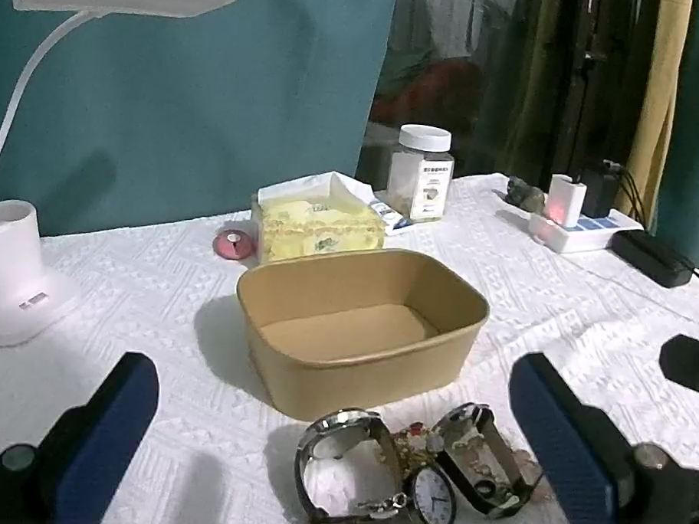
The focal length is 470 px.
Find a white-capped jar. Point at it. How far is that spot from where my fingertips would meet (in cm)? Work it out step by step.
Where the fingertips would meet: pixel (331, 349), depth ≈ 13.1 cm
White-capped jar: pixel (422, 172), depth ≈ 55.8 cm
Forward = object depth - fingertip depth = 55.8 - 13.1 = 42.7 cm
Right of the fingertips ≈ 10.9 cm
Down from the fingertips ≈ -9.9 cm
Total distance = √(forward² + right² + down²) = √(42.7² + 10.9² + (-9.9)²) = 45.2 cm
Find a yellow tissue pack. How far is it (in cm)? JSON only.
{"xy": [319, 222], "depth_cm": 43.7}
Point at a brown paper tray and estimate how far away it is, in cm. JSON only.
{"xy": [365, 325], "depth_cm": 37.0}
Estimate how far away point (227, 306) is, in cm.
38.7
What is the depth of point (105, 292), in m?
0.37
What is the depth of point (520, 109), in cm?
133.9
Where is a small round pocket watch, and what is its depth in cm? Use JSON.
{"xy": [434, 498], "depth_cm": 21.4}
